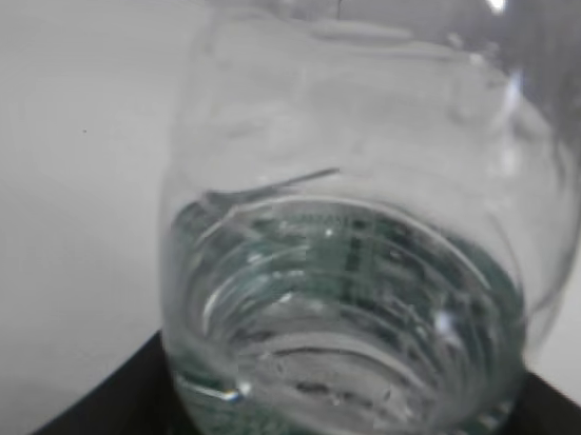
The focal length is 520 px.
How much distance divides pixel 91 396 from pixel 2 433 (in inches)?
3.03

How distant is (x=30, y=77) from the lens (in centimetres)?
34.5

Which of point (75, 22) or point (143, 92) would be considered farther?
point (75, 22)

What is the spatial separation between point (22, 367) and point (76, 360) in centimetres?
1.5

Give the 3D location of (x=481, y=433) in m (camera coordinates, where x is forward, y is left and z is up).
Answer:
(0.094, -0.034, -0.039)

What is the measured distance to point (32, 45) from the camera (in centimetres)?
39.4

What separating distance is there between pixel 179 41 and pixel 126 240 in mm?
302

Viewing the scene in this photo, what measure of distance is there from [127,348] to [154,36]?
0.368 meters

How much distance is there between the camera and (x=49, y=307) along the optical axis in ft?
0.600

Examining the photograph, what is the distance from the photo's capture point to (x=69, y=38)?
0.423 m

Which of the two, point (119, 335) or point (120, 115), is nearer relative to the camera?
point (119, 335)

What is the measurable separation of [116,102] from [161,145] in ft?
0.204

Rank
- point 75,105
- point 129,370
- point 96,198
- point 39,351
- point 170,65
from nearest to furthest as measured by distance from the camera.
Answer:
1. point 129,370
2. point 39,351
3. point 96,198
4. point 75,105
5. point 170,65

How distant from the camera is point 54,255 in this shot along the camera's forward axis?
0.672 ft

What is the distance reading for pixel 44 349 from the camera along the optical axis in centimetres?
16.8

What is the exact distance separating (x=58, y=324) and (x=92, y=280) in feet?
0.077

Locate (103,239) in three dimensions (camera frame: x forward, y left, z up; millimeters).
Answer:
(218, 77, -9)

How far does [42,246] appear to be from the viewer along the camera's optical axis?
0.208 m

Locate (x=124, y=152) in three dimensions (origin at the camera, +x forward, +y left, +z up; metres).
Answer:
(0.284, 0.090, 0.036)

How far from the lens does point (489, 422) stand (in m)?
0.091

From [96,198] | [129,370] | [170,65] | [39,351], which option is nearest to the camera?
[129,370]

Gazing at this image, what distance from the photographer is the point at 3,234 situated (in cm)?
21.0

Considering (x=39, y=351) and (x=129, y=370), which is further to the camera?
(x=39, y=351)
